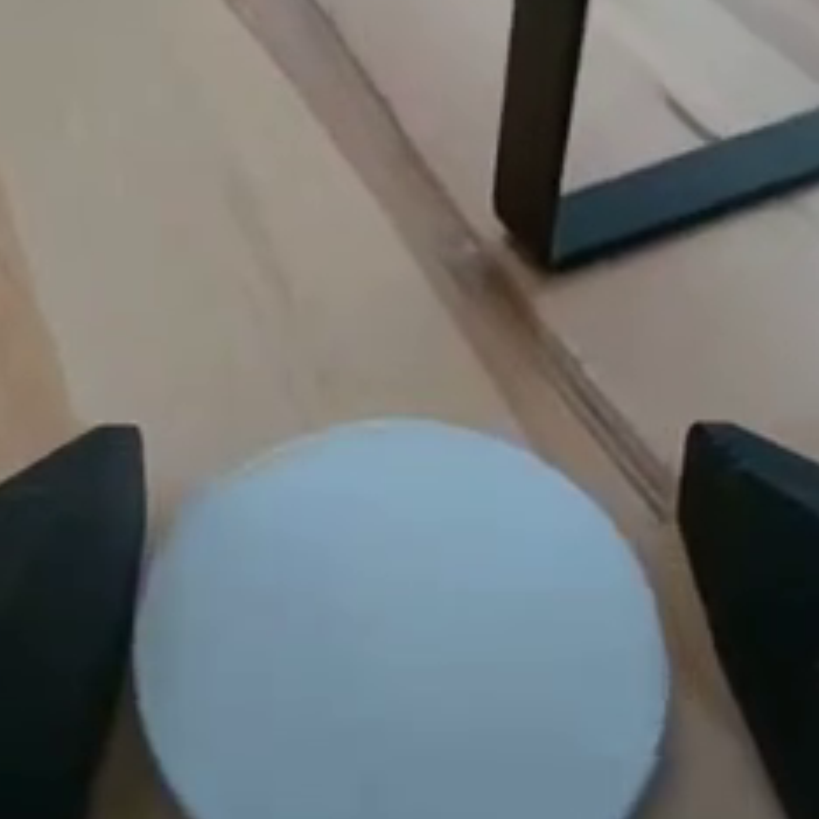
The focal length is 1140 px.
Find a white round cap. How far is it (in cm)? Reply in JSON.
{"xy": [404, 670], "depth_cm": 9.5}
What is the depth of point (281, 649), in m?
0.10
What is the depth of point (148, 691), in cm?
9.0
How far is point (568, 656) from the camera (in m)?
0.10
